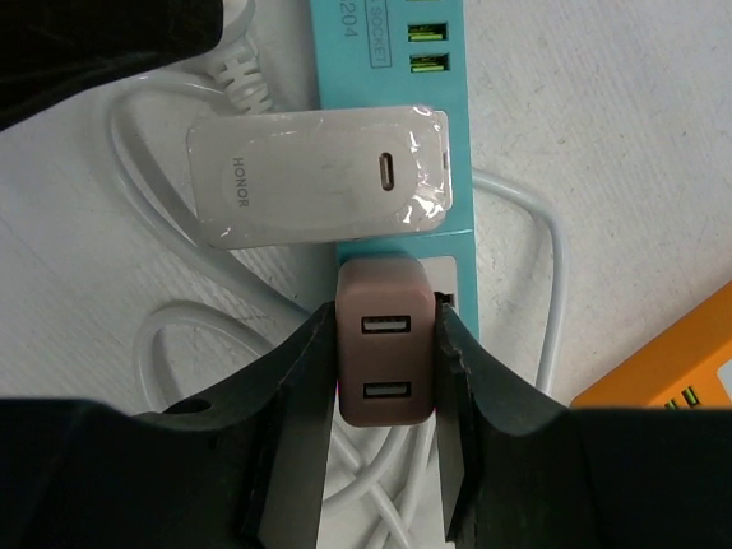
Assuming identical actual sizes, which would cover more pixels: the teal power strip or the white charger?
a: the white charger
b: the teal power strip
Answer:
a
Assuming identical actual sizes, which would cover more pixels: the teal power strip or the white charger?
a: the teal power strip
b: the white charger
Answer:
b
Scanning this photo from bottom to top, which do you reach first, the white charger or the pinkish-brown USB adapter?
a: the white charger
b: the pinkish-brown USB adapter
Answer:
b
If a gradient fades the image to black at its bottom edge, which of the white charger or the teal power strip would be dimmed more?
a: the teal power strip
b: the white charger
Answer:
b
